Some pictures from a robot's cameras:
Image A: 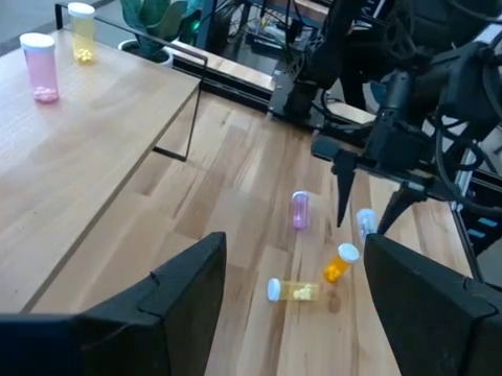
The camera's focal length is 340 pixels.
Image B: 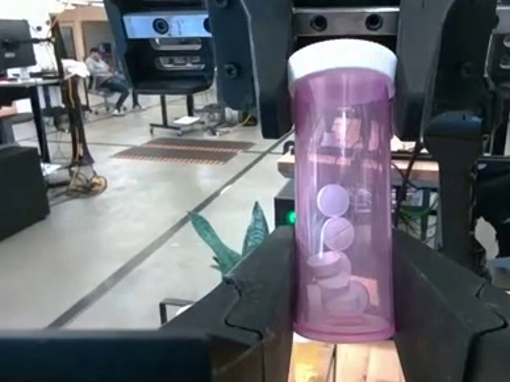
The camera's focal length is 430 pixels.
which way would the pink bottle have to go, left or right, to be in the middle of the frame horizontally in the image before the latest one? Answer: right
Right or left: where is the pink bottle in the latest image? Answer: right
